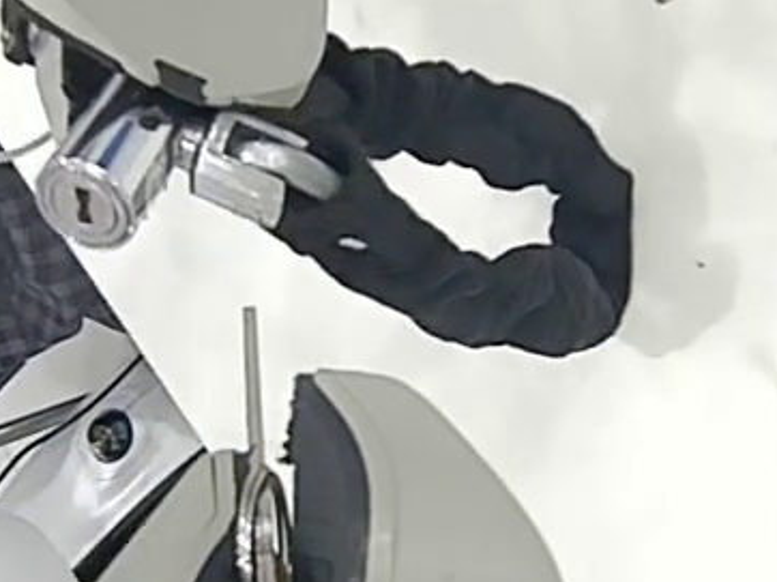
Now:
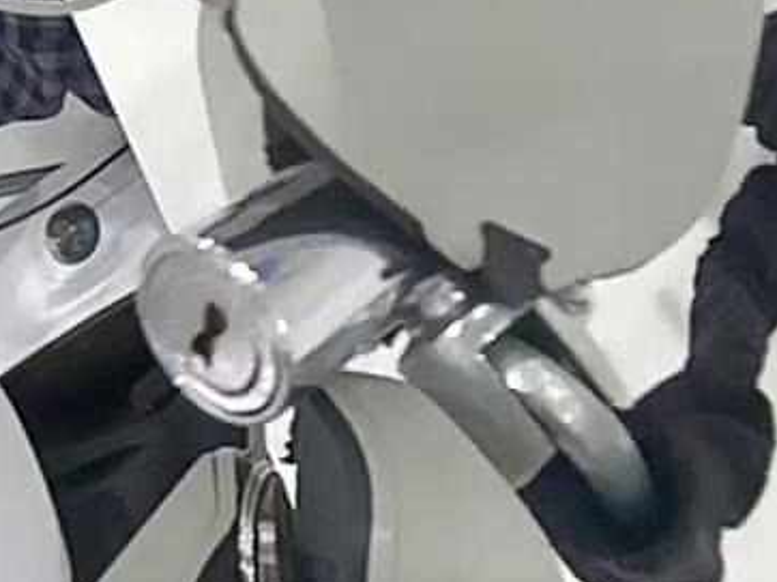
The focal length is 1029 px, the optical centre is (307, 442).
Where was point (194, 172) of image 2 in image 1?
[168, 329]
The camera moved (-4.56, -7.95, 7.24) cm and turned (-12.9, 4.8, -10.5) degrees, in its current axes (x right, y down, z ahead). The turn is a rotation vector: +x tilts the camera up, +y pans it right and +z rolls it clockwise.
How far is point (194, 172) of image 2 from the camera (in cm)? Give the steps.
In image 1: (168, 329)
Lens distortion: small
With the camera's turn undone = (168, 329) rotated by (12.9, -4.8, 10.5) degrees = (116, 48)
Disparity in y = 48 - 172 = -124 px
Pixels from centre = 48 - 442 = -394 px
Depth = (focal length * move down - pixels from centre * move ahead) / disparity = (1029 * (-7.95) - (-394) * 7.24) / (-124) = (-8180.55 - (-2852.56)) / (-124) = -5327.99 / (-124) = 43.0 cm
